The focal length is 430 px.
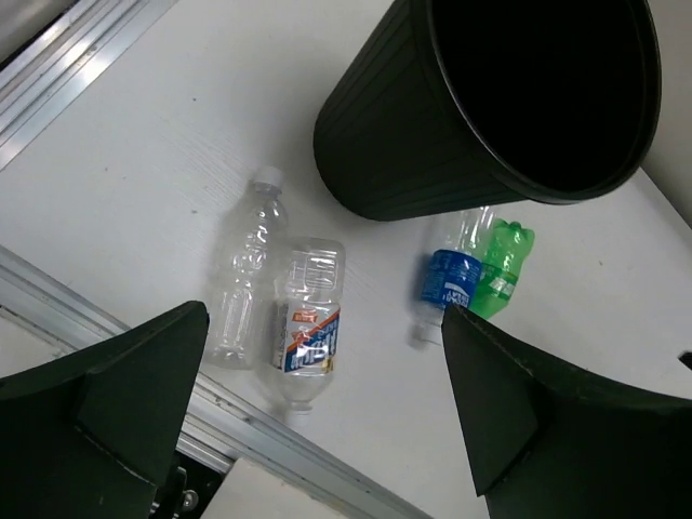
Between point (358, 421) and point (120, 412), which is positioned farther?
point (358, 421)

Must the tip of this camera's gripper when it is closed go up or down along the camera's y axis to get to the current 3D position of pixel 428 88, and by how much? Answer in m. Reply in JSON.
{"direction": "up", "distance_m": 0.132}

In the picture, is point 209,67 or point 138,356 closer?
point 138,356

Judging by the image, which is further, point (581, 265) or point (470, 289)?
point (581, 265)

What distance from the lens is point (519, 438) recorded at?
0.085m

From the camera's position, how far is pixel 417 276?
0.557 meters

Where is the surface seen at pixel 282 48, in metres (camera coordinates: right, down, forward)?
(-0.066, -0.258, 0.505)

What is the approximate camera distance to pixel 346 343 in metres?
0.512

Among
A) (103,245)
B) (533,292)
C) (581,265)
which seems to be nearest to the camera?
(103,245)

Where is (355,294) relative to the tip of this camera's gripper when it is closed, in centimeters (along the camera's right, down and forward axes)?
(2.7, 2.1, 37.1)

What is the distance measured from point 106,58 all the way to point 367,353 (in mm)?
431

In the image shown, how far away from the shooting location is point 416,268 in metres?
0.557

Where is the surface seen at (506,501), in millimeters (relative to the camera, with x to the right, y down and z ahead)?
(37, 52, 92)

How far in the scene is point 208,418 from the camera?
1.461 ft

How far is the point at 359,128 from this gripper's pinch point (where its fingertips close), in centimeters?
27.7

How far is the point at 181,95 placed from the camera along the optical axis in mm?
454

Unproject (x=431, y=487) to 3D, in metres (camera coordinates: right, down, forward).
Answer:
(0.122, 0.290, 0.546)

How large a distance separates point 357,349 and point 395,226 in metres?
0.163

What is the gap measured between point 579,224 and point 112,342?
0.740 m

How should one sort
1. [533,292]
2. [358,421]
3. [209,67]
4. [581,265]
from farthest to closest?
[581,265], [533,292], [358,421], [209,67]

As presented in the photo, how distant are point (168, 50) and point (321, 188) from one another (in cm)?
22.3

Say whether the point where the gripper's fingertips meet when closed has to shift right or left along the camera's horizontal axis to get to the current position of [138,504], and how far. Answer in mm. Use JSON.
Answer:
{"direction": "left", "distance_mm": 43}

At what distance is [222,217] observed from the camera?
1.519ft

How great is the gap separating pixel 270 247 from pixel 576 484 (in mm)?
383

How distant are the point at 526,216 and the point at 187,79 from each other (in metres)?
0.501

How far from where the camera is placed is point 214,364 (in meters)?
0.424

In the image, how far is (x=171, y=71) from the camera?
0.452 meters
